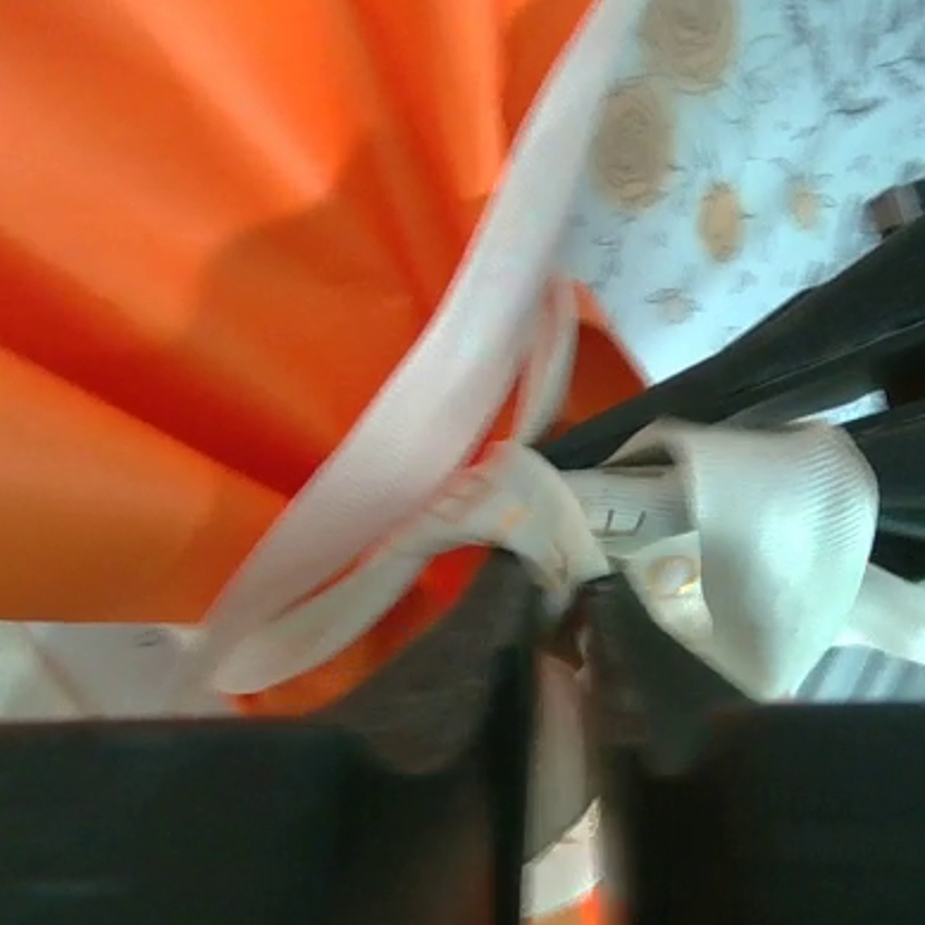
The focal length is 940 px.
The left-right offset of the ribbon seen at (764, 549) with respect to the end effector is 2.6 cm to the right.
